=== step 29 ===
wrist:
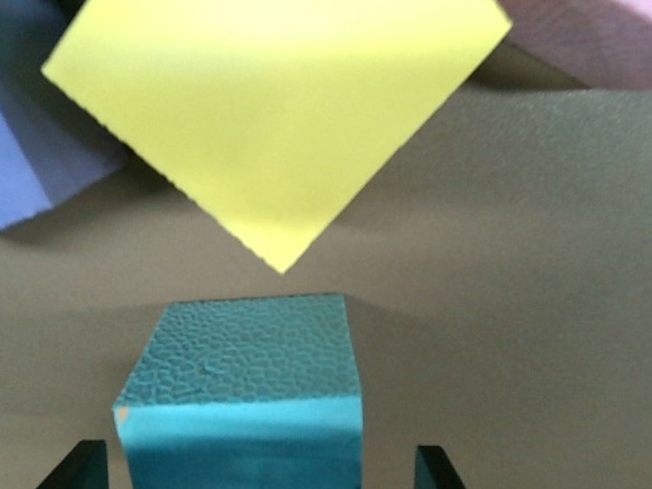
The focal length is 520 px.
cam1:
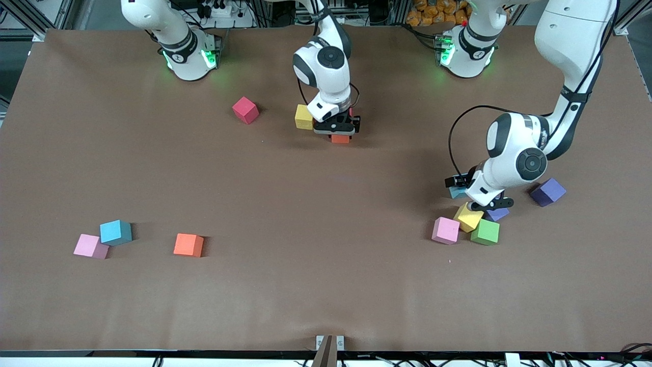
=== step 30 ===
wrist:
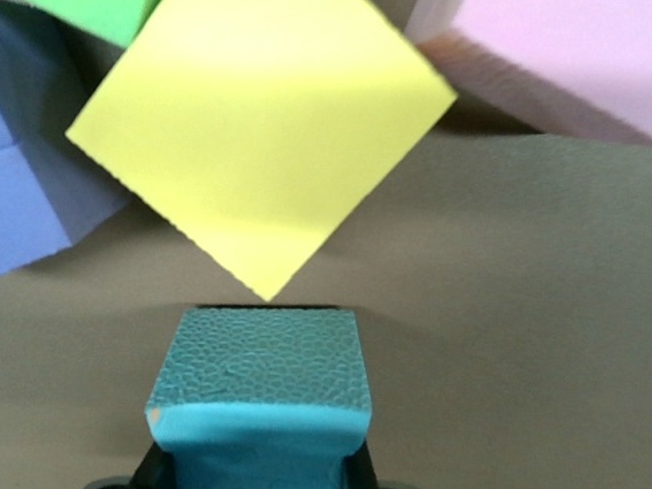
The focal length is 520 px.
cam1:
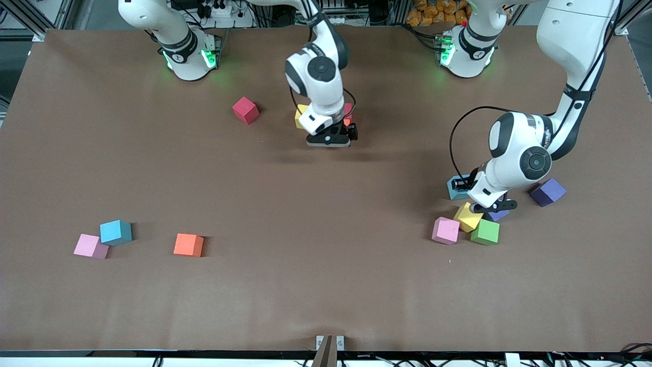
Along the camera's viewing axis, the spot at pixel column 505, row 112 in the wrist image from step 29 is 0.16 m out.
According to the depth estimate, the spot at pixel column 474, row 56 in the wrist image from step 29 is 0.10 m from the camera.
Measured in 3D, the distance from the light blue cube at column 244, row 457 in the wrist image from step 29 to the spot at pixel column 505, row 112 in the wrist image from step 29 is 0.12 m.
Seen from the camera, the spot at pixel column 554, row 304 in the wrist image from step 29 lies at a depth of 0.18 m.
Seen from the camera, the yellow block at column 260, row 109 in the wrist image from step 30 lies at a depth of 0.11 m.
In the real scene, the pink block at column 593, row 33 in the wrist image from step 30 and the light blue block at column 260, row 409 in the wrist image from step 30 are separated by 0.11 m, point to point.
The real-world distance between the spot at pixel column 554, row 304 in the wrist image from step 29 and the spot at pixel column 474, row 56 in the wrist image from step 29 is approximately 0.11 m.
